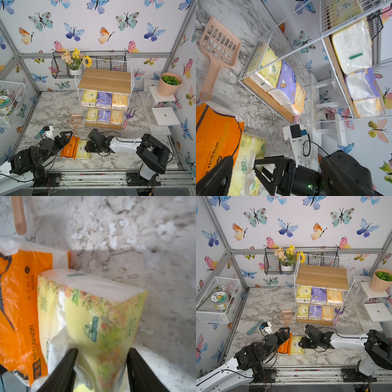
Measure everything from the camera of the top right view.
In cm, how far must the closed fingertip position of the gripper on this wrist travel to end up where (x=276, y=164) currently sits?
14.9

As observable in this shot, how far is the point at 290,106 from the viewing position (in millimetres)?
436

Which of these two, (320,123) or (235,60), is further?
(320,123)

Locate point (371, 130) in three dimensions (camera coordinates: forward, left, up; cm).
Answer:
(71.0, -43.3, -17.7)

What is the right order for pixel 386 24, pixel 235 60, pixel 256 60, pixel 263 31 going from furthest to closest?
1. pixel 386 24
2. pixel 263 31
3. pixel 256 60
4. pixel 235 60

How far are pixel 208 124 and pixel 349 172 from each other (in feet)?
0.780

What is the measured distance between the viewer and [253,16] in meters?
0.406

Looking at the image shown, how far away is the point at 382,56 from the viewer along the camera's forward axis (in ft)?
2.532

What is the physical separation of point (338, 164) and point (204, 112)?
9.25 inches

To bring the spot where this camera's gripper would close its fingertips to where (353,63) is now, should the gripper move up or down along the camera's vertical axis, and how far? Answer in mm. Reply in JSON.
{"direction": "up", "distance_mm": 113}

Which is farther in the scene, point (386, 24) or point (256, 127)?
point (386, 24)

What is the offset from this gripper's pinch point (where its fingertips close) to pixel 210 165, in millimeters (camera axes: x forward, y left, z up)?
(58, 115, -47)

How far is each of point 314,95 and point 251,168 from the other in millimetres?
641

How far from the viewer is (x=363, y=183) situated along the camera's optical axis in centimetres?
18.3

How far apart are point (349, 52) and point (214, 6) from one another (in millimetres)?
353

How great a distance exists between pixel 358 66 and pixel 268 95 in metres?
0.267

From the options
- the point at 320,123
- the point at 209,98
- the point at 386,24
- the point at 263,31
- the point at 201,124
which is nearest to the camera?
the point at 201,124

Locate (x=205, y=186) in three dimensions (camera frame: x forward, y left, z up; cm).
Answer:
(5.4, 5.0, -4.7)

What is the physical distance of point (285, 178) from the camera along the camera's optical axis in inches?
8.32

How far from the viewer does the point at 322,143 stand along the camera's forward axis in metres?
0.804

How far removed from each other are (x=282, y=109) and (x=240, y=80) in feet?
0.679

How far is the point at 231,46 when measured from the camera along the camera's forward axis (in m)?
0.293

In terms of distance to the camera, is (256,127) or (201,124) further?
(256,127)

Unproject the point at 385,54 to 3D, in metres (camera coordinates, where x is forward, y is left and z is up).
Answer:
(0.757, -0.531, 0.244)

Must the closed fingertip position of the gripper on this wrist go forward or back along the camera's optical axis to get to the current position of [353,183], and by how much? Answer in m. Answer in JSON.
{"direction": "back", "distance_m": 0.022}

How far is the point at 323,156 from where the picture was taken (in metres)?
0.770

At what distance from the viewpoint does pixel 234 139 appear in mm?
191
